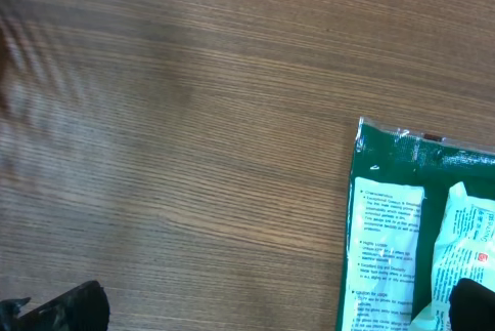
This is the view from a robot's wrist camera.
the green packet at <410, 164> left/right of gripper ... right
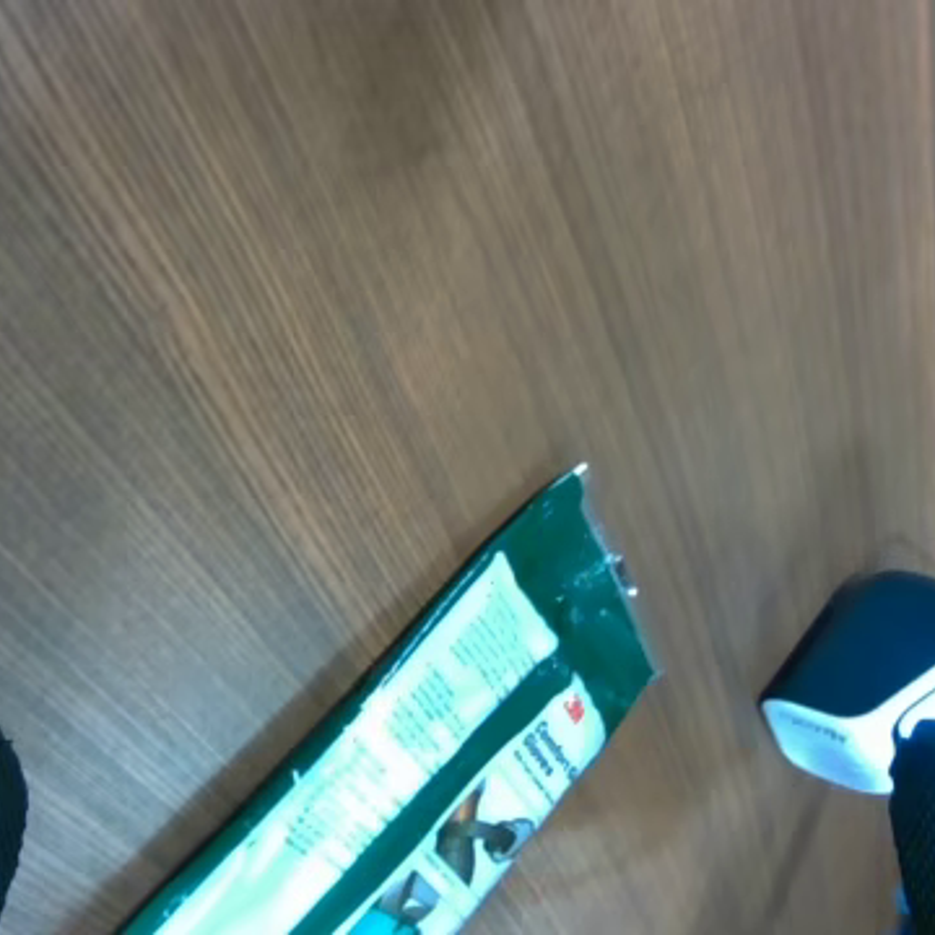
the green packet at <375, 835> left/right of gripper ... left
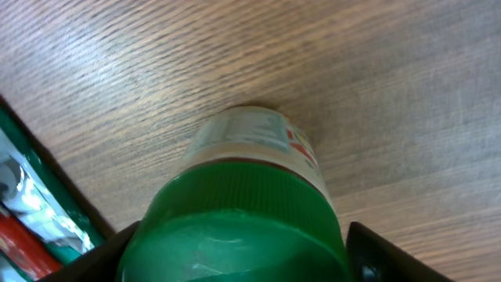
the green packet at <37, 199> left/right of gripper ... left
